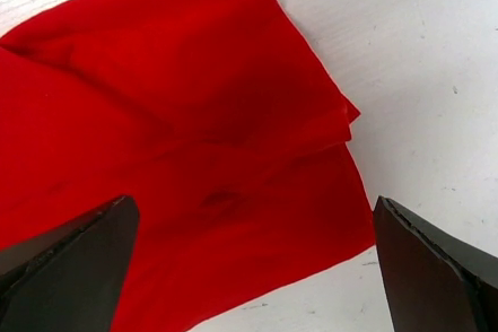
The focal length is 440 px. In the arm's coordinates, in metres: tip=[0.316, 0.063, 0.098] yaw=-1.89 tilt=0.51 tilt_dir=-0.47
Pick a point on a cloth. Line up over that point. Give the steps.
Cloth: at (168, 89)
Where the gripper would land: (248, 129)
Error right in the picture ≈ -0.039 m
Error up in the picture ≈ 0.022 m
Picture right, in the arm's axes = (cos(yaw), sin(yaw)) = (cos(-1.89), sin(-1.89)) = (-0.314, -0.949)
Picture up, in the arm's axes = (-sin(yaw), cos(yaw)) = (0.949, -0.314)
Move = error right × picture right + error up × picture up = -0.039 × (-0.314, -0.949) + 0.022 × (0.949, -0.314) = (0.033, 0.030) m
Target = tip + move = (0.316, 0.063) + (0.033, 0.030) = (0.349, 0.093) m
Length of the move = √(0.033² + 0.030²) = 0.045 m
Already lined up (within 0.02 m)? 0.045 ≥ 0.02, so no
